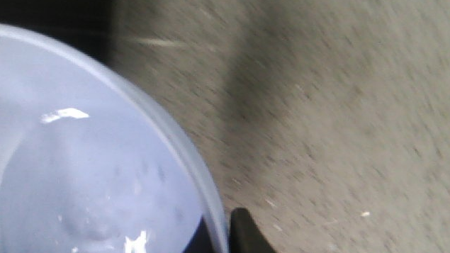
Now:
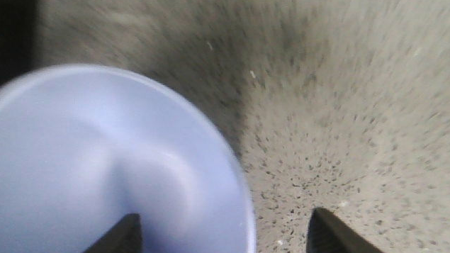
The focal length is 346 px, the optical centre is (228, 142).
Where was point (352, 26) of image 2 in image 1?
[393, 42]
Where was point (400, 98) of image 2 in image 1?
[442, 106]
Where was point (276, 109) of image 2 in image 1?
[322, 119]
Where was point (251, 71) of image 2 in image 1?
[297, 85]
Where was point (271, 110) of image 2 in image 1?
[317, 121]
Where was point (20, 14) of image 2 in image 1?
[96, 43]
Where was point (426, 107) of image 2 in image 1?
out of view
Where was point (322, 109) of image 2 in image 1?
[367, 118]
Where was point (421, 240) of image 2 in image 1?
out of view
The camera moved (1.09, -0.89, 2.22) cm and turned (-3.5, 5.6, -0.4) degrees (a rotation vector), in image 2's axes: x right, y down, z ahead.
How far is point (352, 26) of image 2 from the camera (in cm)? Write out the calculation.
In image 1: (393, 42)
Lens distortion: small
With the camera's turn undone = (393, 42) rotated by (3.5, -5.6, 0.4) degrees = (357, 24)
Parallax in x = 357 - 352 = 5 px, too small to triangulate
Depth by eye ≈ 21.1 cm
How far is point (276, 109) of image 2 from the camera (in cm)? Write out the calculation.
In image 1: (322, 119)
Lens distortion: small
With the camera's turn undone = (322, 119) rotated by (3.5, -5.6, 0.4) degrees = (287, 99)
Parallax in x = 287 - 276 = 11 px
Pixels from centre = 287 - 228 = 59 px
Depth = (focal length · move right - pixels from centre · move ahead) / parallax = (346 · 1.09 - 59 · 2.22) / 11 = (377.14 - 130.98) / 11 = 246.16 / 11 = 22.4 cm
